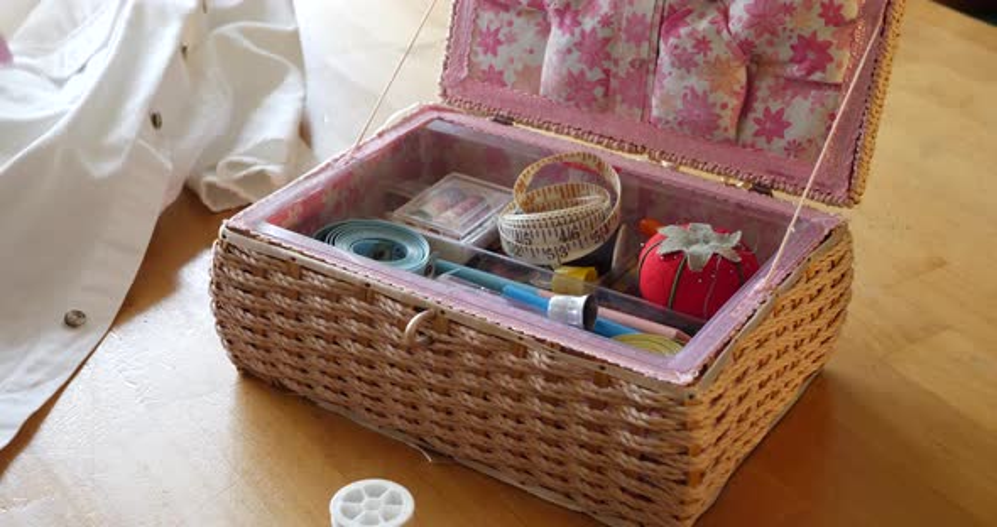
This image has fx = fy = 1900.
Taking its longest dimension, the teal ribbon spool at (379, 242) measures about 6.1 centimetres.
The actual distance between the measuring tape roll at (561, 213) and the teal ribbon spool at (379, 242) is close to 10.2 centimetres.
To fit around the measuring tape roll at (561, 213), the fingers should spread 7.4 centimetres.
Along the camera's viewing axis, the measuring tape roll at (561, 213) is 103.3 centimetres out.
